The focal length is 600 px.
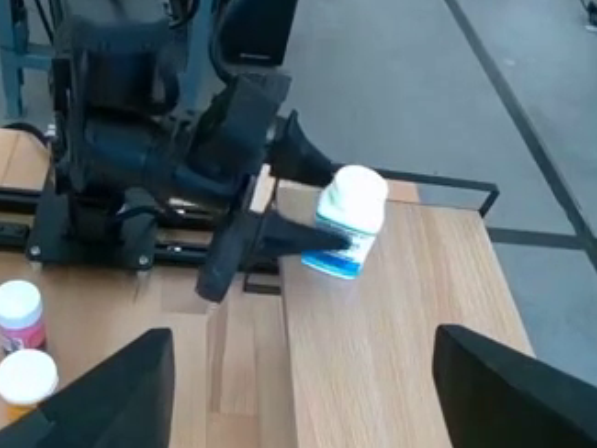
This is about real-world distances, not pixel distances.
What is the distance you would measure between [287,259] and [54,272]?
0.266 m

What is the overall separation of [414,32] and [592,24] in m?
1.085

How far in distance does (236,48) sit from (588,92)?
1.511 metres

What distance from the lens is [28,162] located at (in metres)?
0.681

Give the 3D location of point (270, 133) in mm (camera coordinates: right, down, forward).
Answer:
(-21, -65, 431)

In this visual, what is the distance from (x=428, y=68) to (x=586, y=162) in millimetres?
680

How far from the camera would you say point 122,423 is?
2.77 inches

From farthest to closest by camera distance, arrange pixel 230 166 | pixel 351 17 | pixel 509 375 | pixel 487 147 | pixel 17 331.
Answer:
pixel 351 17 > pixel 487 147 > pixel 17 331 > pixel 230 166 > pixel 509 375

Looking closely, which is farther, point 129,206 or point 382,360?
point 129,206

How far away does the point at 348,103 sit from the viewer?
2.094 m

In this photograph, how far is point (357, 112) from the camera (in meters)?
2.061

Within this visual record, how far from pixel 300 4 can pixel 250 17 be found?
0.601m

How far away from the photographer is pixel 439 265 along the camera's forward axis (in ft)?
1.653

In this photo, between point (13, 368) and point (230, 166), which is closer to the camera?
point (230, 166)

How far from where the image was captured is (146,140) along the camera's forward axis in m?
0.401

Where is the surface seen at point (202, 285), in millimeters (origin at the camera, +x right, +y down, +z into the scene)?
(-63, 40, 382)

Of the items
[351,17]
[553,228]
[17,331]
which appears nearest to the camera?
[17,331]

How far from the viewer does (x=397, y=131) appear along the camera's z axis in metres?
2.045

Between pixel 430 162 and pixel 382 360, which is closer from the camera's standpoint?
pixel 382 360

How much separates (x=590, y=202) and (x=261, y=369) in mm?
1780

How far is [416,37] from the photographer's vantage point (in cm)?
256.3

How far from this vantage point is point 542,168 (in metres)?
2.107

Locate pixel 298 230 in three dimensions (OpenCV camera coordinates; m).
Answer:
(-0.001, 0.005, 0.424)
